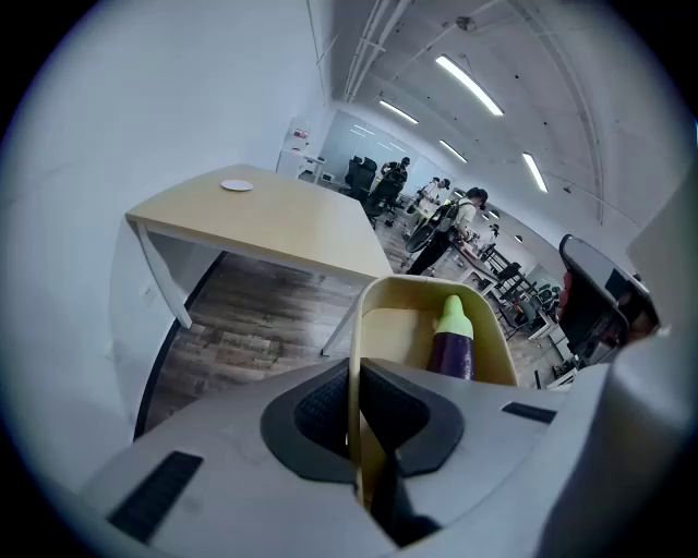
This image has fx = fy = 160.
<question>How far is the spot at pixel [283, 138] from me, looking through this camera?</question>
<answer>~158.5cm</answer>
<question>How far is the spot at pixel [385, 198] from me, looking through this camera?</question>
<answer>~276.3cm</answer>
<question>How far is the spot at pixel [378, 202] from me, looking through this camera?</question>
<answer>~273.9cm</answer>
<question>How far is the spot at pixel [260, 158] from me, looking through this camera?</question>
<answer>~124.6cm</answer>
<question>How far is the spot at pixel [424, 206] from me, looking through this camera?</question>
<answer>~340.2cm</answer>
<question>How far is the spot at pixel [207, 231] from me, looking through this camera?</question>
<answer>~37.6cm</answer>
